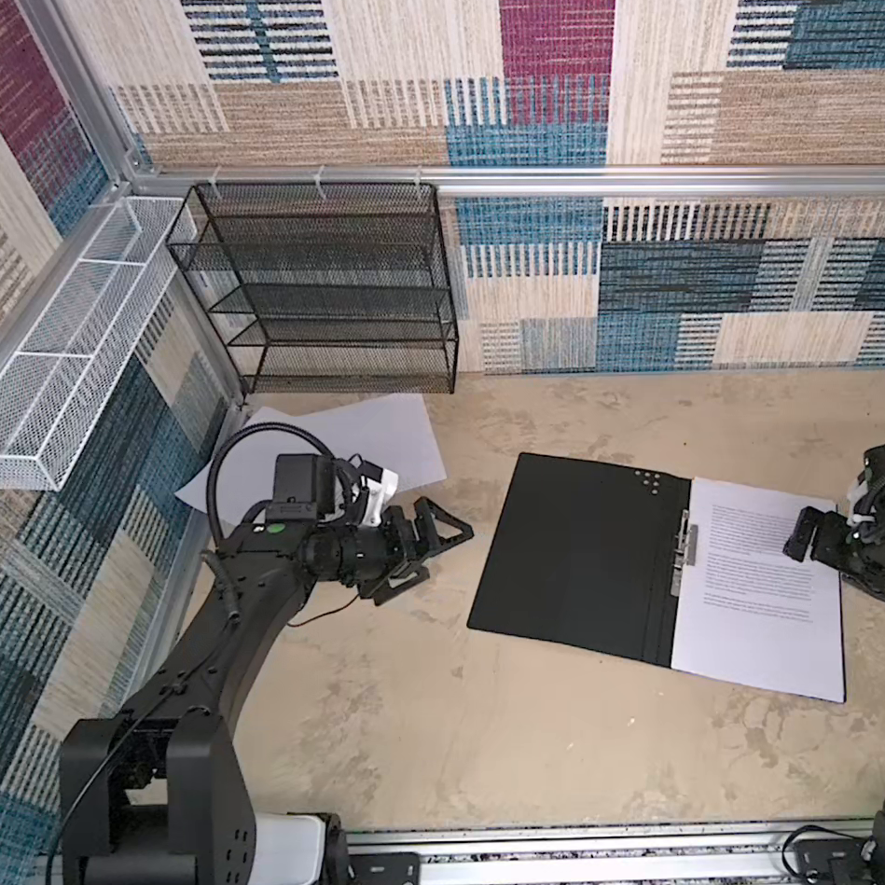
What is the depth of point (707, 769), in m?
0.831
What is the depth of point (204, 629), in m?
0.515
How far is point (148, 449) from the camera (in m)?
1.013
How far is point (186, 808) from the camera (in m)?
0.418
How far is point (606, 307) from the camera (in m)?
1.170
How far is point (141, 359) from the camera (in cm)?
99.9
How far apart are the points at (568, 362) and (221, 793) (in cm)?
93.0
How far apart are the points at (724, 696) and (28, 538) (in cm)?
82.4
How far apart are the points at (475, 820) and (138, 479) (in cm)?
64.3
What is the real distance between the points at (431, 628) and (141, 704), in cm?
51.2
